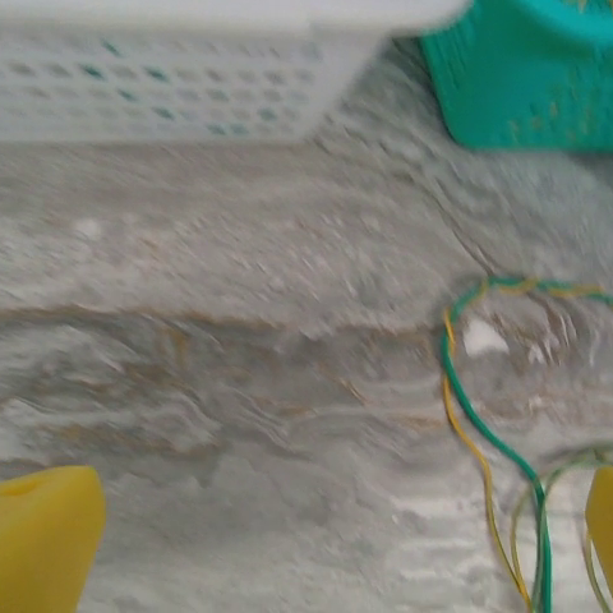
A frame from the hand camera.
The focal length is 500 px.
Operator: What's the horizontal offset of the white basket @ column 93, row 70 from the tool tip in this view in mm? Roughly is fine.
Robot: I'd say 83mm left.
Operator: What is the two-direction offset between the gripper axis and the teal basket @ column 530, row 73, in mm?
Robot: The gripper should go 75mm right and 70mm up.
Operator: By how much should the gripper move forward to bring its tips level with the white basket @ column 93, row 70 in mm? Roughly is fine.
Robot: Roughly 112mm.
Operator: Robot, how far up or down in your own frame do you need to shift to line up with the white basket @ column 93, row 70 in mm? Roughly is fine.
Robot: 71mm up in the wrist view.
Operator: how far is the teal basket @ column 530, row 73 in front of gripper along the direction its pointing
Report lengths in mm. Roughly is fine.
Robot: Around 152mm forward.
